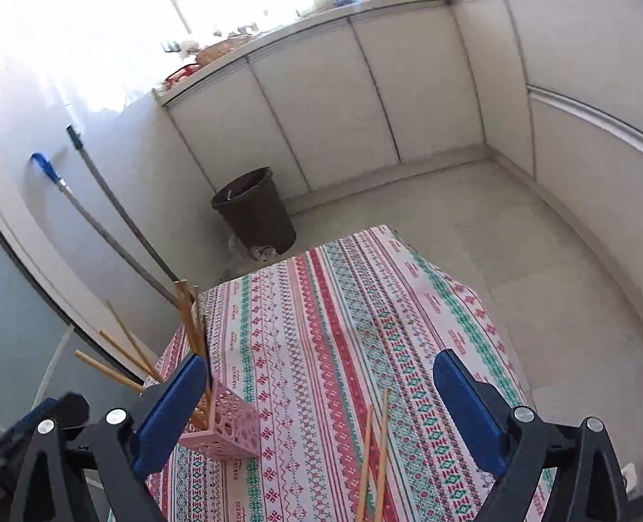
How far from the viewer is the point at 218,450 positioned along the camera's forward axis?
0.27 m

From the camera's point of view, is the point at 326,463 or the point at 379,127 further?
the point at 379,127

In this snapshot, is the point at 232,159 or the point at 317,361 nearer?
the point at 317,361

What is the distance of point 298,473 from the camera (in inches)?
10.29

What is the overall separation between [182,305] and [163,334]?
0.58 metres

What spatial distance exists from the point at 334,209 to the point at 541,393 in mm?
1032

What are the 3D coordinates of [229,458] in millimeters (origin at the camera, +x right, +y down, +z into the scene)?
(-118, 250, 294)

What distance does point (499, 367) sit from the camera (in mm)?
266

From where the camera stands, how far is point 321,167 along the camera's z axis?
1162mm

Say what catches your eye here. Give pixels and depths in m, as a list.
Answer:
- holder (227, 429): 0.261 m

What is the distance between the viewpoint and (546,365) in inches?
17.17

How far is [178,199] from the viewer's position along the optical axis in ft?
3.18

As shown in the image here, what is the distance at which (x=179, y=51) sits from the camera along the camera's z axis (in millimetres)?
1123

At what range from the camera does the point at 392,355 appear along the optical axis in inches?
13.45

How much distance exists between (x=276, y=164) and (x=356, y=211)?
38.2 centimetres

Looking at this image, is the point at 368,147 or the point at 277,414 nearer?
the point at 277,414

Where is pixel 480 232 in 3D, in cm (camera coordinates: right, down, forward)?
(49.1, -9.4, 80.0)

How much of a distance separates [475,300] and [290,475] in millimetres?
323
